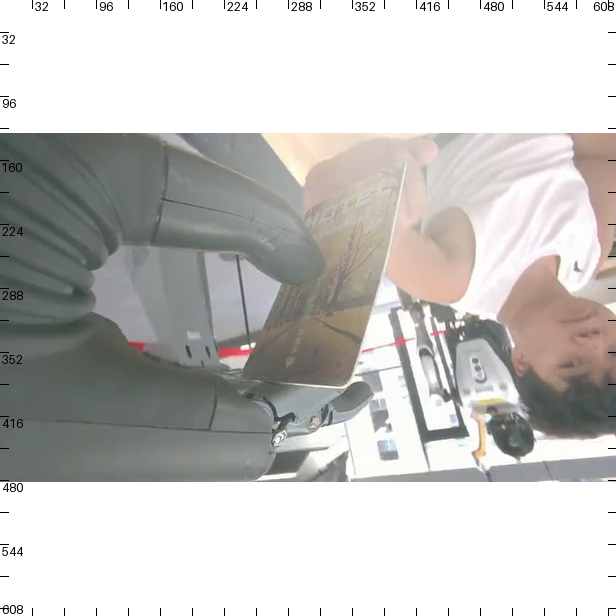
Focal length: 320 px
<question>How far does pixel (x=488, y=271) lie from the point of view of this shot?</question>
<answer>63.3 cm</answer>
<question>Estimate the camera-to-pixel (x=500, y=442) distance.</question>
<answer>155.6 cm</answer>
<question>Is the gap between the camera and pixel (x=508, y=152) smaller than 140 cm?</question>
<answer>yes</answer>
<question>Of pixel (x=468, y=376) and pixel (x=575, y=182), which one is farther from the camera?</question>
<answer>pixel (x=468, y=376)</answer>
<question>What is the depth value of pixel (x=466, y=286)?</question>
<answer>63.8 cm</answer>
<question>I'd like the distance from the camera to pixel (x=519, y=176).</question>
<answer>61.6 cm</answer>
